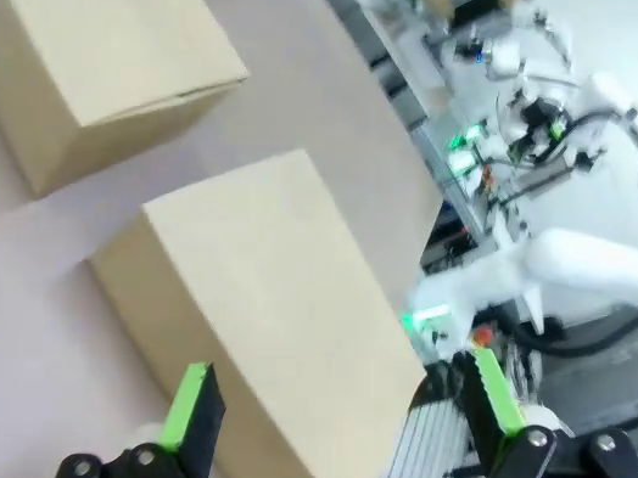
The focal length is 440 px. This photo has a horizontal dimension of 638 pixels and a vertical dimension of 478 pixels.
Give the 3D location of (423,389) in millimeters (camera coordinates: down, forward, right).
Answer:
(277, 762, 190)

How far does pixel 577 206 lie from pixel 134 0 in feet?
10.117

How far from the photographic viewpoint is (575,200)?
8.808ft

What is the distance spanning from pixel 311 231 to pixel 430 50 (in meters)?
2.118

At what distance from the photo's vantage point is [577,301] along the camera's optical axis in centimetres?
271.5

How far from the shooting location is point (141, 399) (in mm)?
273

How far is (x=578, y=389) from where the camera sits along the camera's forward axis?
2.297 meters

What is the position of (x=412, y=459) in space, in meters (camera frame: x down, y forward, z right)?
(0.416, 0.750, 0.174)

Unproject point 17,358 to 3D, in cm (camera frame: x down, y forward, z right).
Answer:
(7.0, 21.5, -18.2)

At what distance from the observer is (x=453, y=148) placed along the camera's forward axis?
84.49 inches

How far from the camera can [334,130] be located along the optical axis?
0.685 meters

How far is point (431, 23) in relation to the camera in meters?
2.147

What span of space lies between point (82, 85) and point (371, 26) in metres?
1.871

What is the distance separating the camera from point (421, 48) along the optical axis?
2065 millimetres

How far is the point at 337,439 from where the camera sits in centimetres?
29.0

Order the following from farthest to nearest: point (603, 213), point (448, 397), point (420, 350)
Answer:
point (603, 213), point (420, 350), point (448, 397)

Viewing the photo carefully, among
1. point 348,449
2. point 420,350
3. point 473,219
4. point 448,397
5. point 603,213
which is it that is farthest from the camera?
point 603,213

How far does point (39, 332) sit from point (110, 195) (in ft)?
0.414

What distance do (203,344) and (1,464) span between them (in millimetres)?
148

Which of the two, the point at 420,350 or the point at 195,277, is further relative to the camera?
the point at 420,350

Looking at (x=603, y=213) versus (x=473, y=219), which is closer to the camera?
(x=473, y=219)

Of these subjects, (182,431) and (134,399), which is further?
(134,399)

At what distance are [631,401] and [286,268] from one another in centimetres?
260.2
